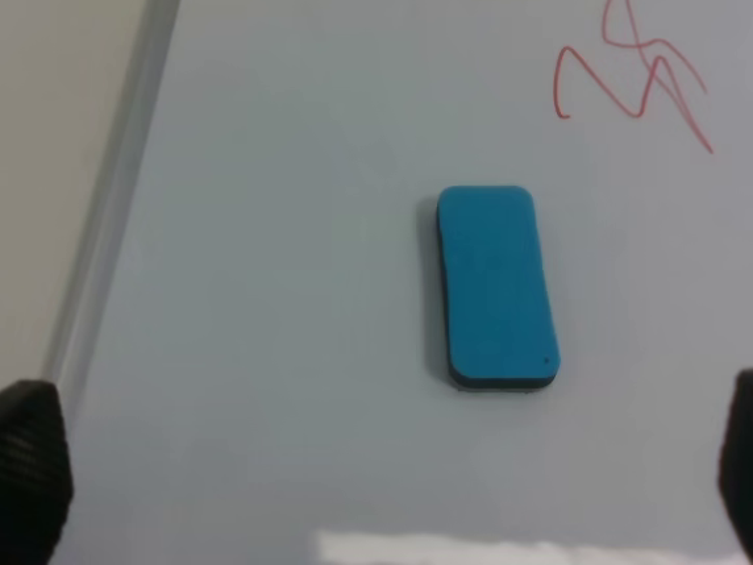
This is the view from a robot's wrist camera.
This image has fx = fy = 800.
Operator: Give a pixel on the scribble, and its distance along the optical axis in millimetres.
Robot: (x=645, y=94), 479 mm
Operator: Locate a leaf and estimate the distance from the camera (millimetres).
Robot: I'd need a view that shows the leaf, and this one doesn't.
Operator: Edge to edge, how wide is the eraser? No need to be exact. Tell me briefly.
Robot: Just about 50 mm.
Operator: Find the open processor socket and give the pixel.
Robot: I can't find the open processor socket in this picture.
